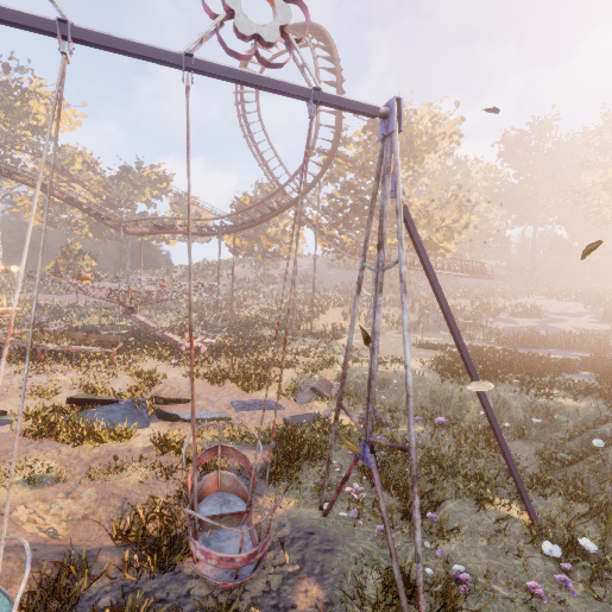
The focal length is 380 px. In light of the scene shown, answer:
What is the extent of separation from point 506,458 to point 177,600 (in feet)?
16.9

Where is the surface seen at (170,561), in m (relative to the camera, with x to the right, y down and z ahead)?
(-1.94, 3.68, 5.27)

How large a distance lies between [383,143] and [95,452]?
29.0ft

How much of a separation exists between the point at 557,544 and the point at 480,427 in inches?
220

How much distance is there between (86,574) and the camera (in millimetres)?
4851

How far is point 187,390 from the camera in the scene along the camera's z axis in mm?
14065

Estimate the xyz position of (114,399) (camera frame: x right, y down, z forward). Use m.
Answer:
(-5.91, 2.95, 11.81)

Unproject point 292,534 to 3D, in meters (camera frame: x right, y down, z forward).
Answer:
(-0.20, 3.67, 5.85)

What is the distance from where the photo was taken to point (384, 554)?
5.36 m

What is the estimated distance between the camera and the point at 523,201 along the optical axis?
76.5 meters

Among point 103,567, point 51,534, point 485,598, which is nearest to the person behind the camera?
point 485,598

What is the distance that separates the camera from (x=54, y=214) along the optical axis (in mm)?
70428

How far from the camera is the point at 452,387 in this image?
12791 millimetres

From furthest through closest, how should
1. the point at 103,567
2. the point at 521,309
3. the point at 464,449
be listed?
the point at 521,309
the point at 464,449
the point at 103,567

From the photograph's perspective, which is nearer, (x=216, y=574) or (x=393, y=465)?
(x=216, y=574)

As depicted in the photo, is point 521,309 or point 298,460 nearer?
point 298,460

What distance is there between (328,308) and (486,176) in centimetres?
5415

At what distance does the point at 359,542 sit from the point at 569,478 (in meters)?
5.27

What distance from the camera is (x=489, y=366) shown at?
16.1 metres

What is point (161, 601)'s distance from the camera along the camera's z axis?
459 cm

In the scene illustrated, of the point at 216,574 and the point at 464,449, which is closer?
the point at 216,574

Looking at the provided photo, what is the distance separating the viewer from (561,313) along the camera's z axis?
4226 cm

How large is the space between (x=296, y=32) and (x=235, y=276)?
158 ft
